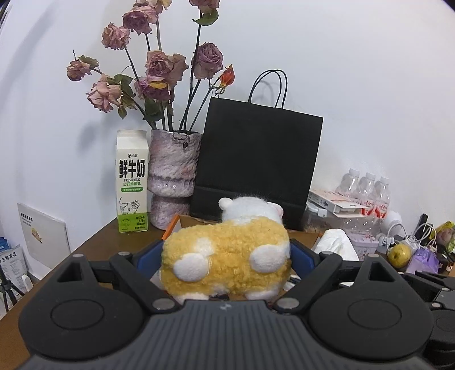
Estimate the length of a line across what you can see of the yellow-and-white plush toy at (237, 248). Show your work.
Actual span ≈ 8.1 cm
Opposite edges: (162, 251), (290, 247)
Apparent span = sqrt((290 - 162)^2 + (251 - 247)^2) = 128 px
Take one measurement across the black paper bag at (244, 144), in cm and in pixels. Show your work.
Actual span ≈ 25.2 cm
Opposite edges: (202, 137), (316, 158)
Apparent span = sqrt((316 - 202)^2 + (158 - 137)^2) = 116 px
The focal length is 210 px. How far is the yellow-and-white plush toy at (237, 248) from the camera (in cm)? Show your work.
Depth = focal length * actual span / apparent span = 210 * 8.1 / 128 = 13.3 cm
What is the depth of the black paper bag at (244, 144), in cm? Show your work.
Depth = focal length * actual span / apparent span = 210 * 25.2 / 116 = 45.6 cm
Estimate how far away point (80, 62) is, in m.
0.337
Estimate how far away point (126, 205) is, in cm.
44.2
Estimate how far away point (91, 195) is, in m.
0.633
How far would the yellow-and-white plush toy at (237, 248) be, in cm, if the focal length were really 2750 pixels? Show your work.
Depth = focal length * actual span / apparent span = 2750 * 8.1 / 128 = 174.0 cm
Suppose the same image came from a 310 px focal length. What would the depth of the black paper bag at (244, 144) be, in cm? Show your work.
Depth = focal length * actual span / apparent span = 310 * 25.2 / 116 = 67.3 cm
